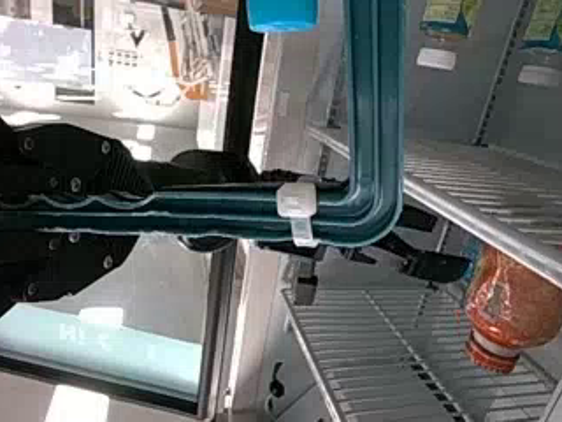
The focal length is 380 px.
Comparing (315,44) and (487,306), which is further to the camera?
(315,44)

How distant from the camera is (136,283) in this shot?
69.4 centimetres

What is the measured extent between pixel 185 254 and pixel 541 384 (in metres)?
0.573

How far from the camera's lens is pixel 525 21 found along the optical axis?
59.2 cm

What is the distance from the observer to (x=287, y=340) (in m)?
0.703

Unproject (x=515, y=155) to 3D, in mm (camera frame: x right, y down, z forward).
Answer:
(366, -87, 599)

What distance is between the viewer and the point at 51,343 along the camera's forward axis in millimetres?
759

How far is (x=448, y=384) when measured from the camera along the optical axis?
520mm

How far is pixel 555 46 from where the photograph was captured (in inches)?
15.99

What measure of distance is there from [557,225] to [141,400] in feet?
2.500

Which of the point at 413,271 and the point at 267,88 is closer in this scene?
the point at 413,271

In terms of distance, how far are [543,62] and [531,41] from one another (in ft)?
0.088

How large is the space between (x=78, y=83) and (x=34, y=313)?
1.523ft

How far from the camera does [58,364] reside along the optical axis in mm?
772

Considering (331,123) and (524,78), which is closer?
(524,78)

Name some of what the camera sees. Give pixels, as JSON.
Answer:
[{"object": "white tie", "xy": [299, 203]}]

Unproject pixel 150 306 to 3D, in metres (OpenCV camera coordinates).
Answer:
(-0.246, 0.180, 0.708)

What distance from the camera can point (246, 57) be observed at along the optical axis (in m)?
0.520
